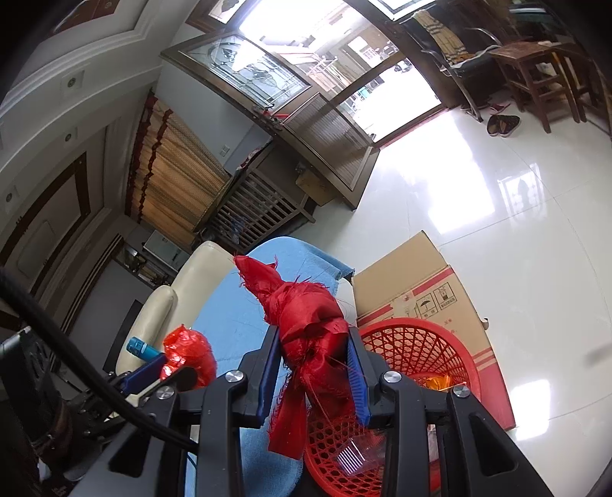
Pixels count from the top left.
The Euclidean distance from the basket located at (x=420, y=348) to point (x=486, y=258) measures 72.6 centimeters.
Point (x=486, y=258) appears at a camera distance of 74.0 centimeters.
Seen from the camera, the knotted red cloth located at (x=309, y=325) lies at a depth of 10.2 centimeters.
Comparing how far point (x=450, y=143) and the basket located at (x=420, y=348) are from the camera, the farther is point (x=450, y=143).
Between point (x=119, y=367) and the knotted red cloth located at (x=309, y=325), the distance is 112.3 centimeters.
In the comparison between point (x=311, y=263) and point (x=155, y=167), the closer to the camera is point (x=311, y=263).
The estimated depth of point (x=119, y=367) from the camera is 71.8 centimeters.
